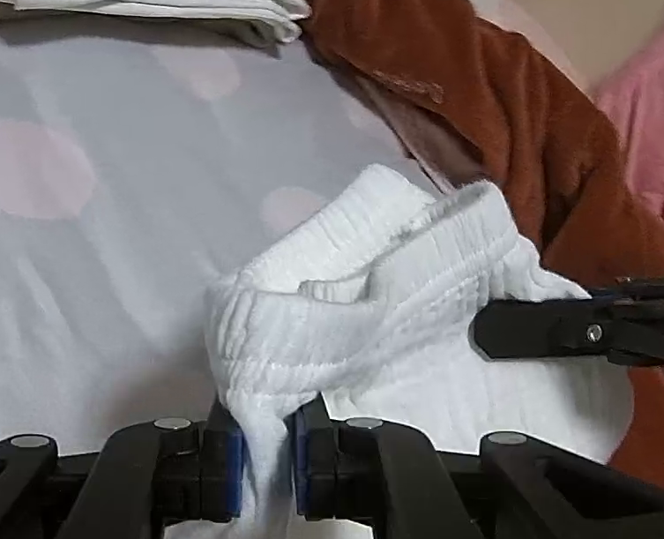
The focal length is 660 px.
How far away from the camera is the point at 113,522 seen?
0.229 feet

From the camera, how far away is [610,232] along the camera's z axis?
1.679ft

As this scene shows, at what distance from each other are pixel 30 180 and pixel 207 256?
103mm

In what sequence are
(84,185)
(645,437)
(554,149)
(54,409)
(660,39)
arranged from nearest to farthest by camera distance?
(54,409)
(84,185)
(645,437)
(554,149)
(660,39)

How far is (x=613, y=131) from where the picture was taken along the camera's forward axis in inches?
19.80

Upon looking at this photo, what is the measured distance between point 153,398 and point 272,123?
24.6 centimetres

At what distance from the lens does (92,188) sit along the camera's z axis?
1.053ft

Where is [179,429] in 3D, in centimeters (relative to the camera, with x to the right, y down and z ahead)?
(-2.5, 2.7, 10.2)

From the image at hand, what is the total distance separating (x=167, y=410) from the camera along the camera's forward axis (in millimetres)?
275

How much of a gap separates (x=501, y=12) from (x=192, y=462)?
70.6cm

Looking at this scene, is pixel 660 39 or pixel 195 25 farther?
pixel 660 39

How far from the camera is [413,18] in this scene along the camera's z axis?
50.1 cm

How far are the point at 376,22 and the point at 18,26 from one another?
0.938 feet

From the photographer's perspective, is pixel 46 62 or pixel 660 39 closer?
pixel 46 62

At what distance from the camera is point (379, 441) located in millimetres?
100

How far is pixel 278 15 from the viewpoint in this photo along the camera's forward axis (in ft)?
1.559

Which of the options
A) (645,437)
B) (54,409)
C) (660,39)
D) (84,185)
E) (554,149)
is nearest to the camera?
(54,409)

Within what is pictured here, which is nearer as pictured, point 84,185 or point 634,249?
point 84,185

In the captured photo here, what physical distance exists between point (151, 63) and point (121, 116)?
0.070 meters

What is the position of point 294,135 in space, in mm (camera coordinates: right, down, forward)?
(-27, -98, 465)

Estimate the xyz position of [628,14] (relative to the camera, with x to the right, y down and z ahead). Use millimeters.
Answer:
(406, -335, 758)

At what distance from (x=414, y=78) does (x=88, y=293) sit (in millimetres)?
331

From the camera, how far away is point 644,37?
74.8 centimetres
